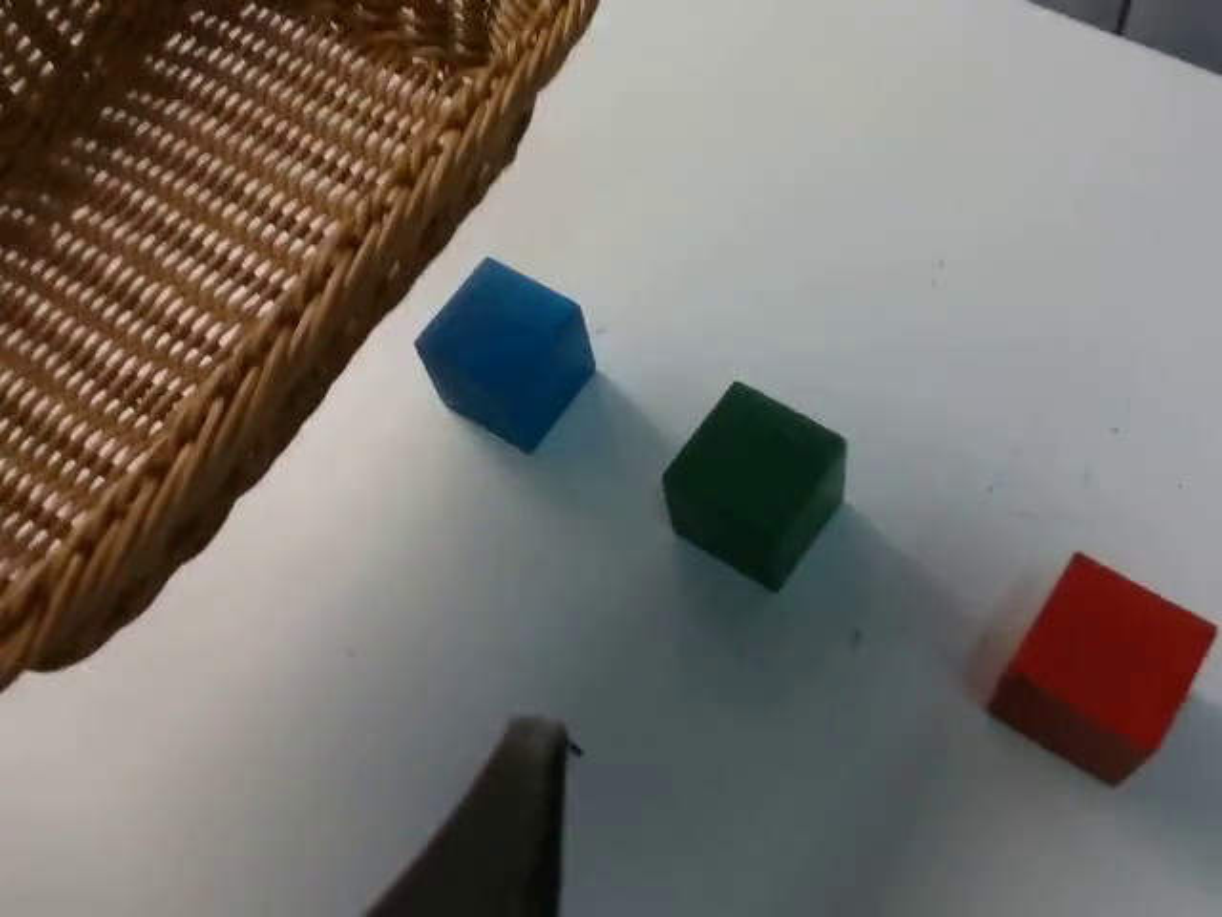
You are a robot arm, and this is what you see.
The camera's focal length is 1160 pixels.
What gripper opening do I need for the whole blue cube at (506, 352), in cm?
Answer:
6.5 cm
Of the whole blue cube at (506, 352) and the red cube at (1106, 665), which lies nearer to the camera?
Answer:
the red cube
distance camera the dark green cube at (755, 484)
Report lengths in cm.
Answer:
40.3 cm
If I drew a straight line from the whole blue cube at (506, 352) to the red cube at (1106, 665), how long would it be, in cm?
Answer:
23.5 cm
